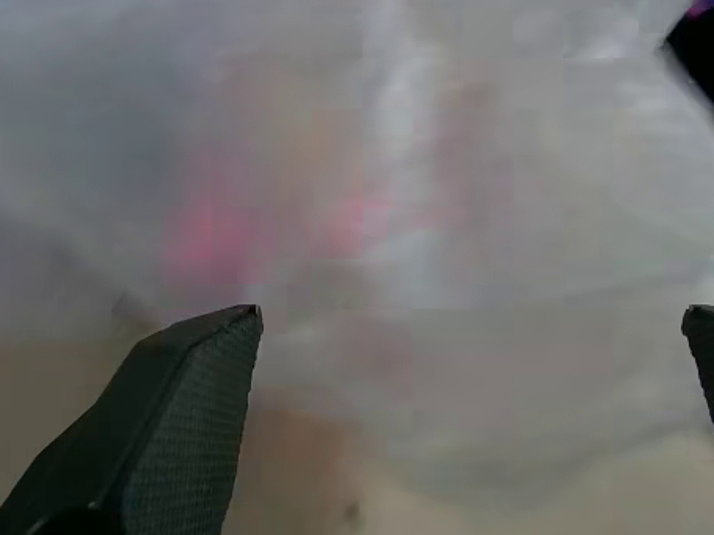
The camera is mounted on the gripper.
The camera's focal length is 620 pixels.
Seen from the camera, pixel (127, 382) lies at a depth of 72 millimeters.
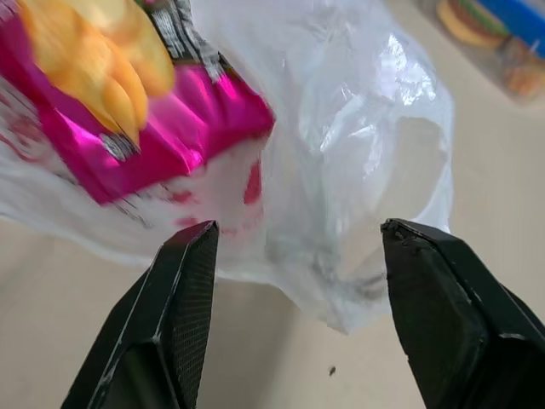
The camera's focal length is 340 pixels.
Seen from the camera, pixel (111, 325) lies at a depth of 61 millimeters.
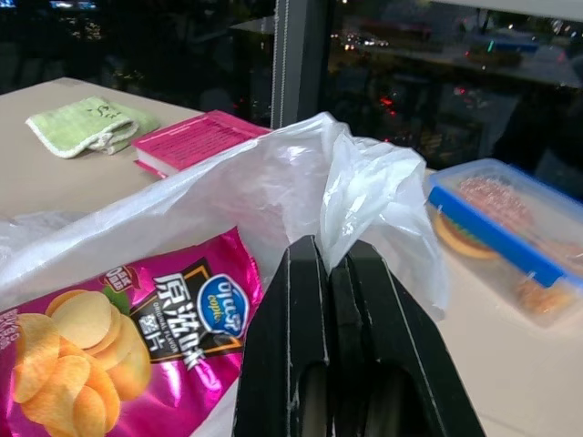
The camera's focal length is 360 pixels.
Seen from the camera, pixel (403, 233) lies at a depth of 92 millimeters.
